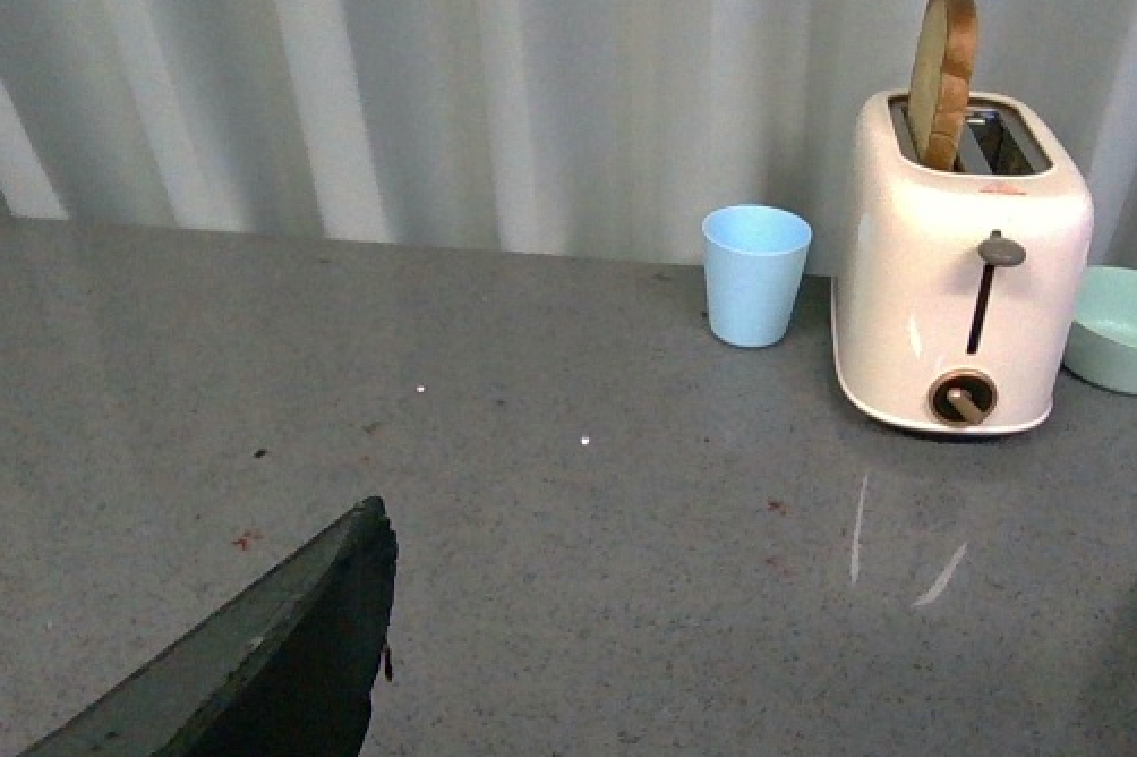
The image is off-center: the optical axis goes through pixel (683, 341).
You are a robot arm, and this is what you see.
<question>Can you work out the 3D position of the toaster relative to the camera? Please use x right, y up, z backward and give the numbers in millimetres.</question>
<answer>(152, 23, -508)</answer>
